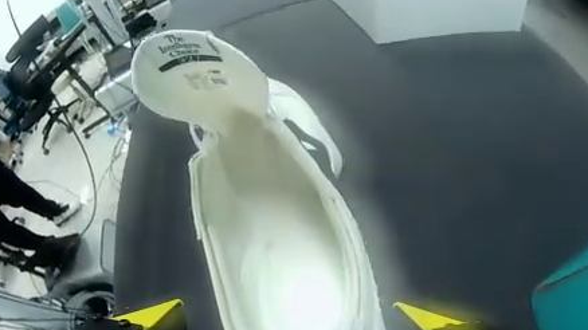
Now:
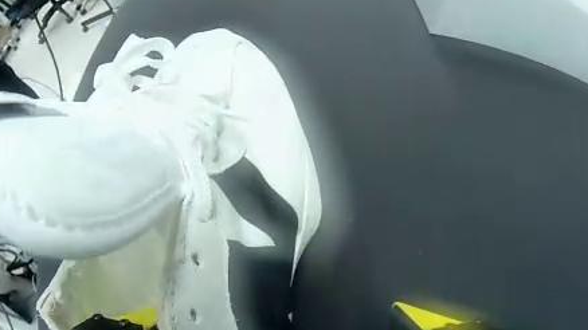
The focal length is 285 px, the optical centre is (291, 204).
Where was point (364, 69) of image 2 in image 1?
[341, 79]
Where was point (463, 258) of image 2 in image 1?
[448, 162]
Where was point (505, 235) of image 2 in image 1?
[474, 141]
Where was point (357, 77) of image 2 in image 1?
[338, 85]
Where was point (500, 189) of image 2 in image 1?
[457, 117]
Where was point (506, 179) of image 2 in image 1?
[460, 110]
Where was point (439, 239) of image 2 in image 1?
[425, 155]
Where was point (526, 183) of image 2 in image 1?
[477, 108]
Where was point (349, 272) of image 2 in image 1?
[373, 191]
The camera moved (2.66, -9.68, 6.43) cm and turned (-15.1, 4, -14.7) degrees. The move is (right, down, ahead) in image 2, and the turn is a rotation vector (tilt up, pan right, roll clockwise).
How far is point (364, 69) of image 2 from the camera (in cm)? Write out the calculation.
Same point in image 1: (341, 79)
Lens distortion: too large to triangulate
Estimated depth ≈ 19.9 cm
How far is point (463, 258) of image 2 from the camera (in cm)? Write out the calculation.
Same point in image 1: (448, 162)
Lens distortion: too large to triangulate
Estimated depth ≈ 15.9 cm
